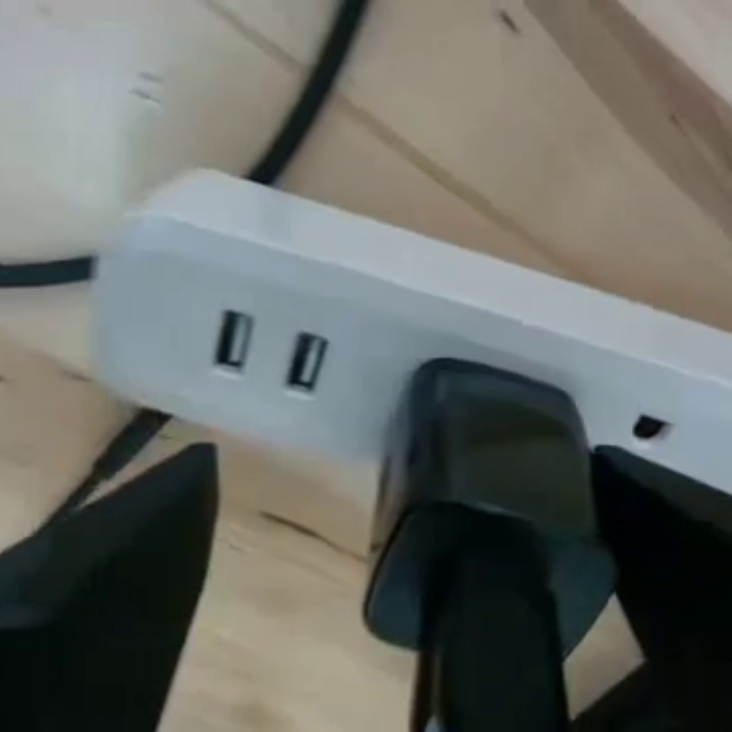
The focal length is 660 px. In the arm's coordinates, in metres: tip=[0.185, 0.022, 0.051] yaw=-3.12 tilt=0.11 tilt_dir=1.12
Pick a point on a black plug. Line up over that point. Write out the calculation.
Black plug: at (493, 489)
Where the gripper would land: (421, 472)
Gap right in the image ≈ 0.008 m
Gap up in the image ≈ 0.012 m (as if seen from straight overhead; perspective puts the point's pixel below the landing spot)
Image right, in the arm's axes = (cos(yaw), sin(yaw)) = (cos(-3.12), sin(-3.12)) = (-1.000, -0.022)
Image up, in the arm's axes = (-sin(yaw), cos(yaw)) = (0.022, -1.000)
Move = gap right * image right + gap up * image up = 0.008 * (-1.000, -0.022) + 0.012 * (0.022, -1.000) = (-0.008, -0.012) m
New position = tip + move = (0.185, 0.022) + (-0.008, -0.012) = (0.177, 0.010) m
Distance to move = sqrt((-0.008)^2 + (-0.012)^2) = 0.014 m
Lined up to begin with (within 0.02 m)? 0.014 < 0.02, so yes
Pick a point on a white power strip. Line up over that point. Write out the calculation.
White power strip: at (525, 348)
Where the gripper would land: (421, 472)
Gap right in the image ≈ 0.018 m
Gap up in the image ≈ 0.017 m
Image right, in the arm's axes = (cos(yaw), sin(yaw)) = (cos(-3.12), sin(-3.12)) = (-1.000, -0.022)
Image up, in the arm's axes = (-sin(yaw), cos(yaw)) = (0.022, -1.000)
Move = gap right * image right + gap up * image up = 0.018 * (-1.000, -0.022) + 0.017 * (0.022, -1.000) = (-0.018, -0.017) m
New position = tip + move = (0.185, 0.022) + (-0.018, -0.017) = (0.167, 0.005) m
Distance to move = sqrt((-0.018)^2 + (-0.017)^2) = 0.025 m
Lined up to begin with (within 0.02 m)? 0.025 >= 0.02, so no
